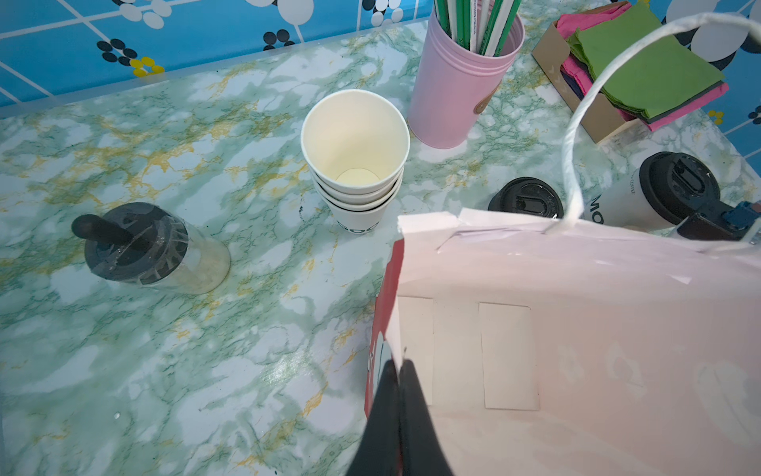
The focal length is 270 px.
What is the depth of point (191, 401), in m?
0.278
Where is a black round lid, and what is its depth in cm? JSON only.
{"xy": [680, 185], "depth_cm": 30.1}
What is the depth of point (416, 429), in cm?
6.4
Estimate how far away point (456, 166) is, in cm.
41.1
